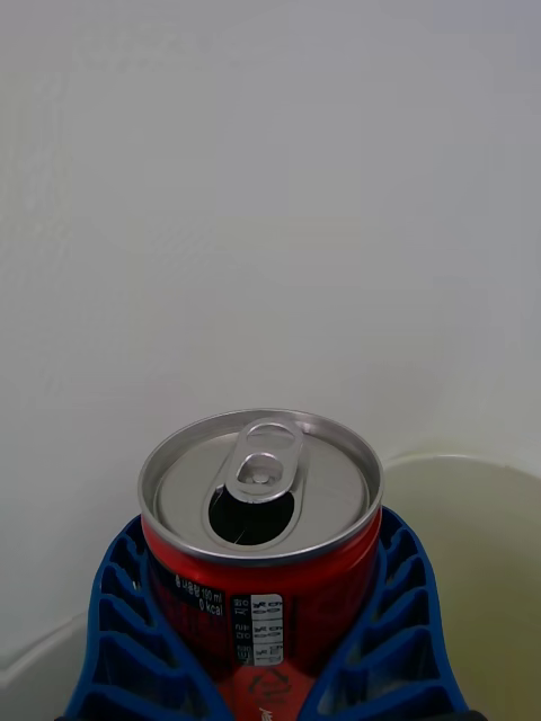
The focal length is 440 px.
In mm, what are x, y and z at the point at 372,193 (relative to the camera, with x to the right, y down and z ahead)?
(56, -91, 238)

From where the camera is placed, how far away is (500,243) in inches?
12.00

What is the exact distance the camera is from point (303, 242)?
0.227m

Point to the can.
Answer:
(263, 542)

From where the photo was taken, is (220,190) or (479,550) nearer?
(220,190)

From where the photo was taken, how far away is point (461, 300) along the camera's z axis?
1.004ft

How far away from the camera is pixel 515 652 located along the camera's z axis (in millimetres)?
344

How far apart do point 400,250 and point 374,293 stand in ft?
0.097

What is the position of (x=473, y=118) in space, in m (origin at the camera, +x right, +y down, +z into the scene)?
(0.120, -0.143, 0.257)

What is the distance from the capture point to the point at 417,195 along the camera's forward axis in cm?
25.4

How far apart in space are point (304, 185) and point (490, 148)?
0.454 feet

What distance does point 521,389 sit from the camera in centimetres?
37.6

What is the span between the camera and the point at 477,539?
35.7 cm

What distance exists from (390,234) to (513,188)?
110 millimetres

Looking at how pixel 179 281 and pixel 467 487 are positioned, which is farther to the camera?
pixel 467 487

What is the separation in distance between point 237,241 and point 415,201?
0.374ft

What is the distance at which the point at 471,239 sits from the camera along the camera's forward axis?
289 mm
